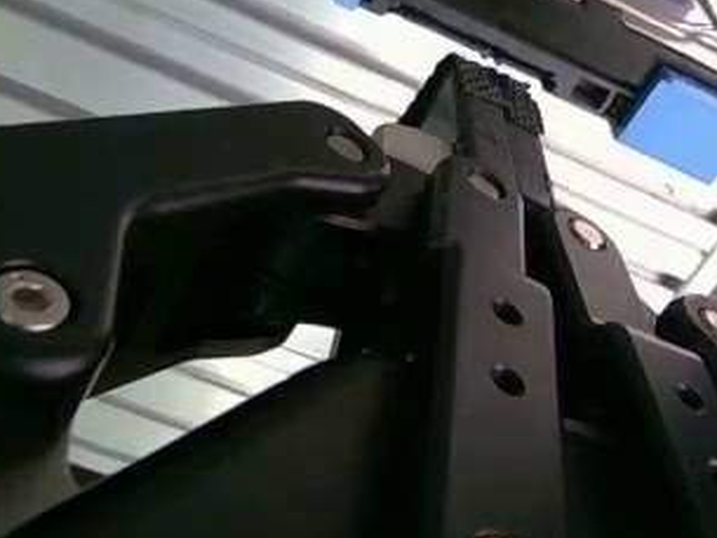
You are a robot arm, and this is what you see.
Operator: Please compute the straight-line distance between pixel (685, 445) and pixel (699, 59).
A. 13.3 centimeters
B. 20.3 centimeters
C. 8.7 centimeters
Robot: A.
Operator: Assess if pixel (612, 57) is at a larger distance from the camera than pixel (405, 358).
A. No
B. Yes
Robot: B.
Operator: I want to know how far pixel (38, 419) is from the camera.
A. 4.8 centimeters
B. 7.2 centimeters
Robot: B.
